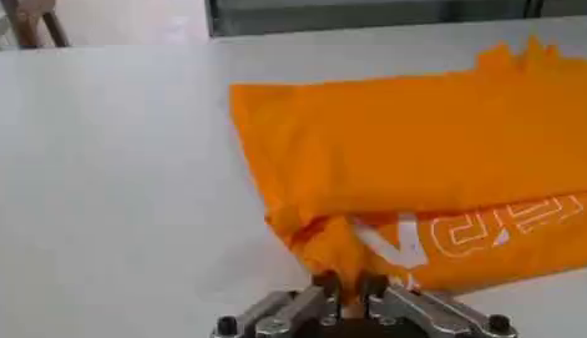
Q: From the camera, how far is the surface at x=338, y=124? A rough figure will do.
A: Around 40 centimeters
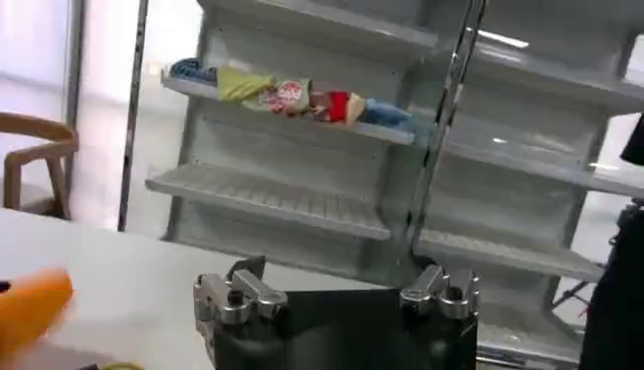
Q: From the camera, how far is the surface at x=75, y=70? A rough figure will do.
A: Around 167 centimeters
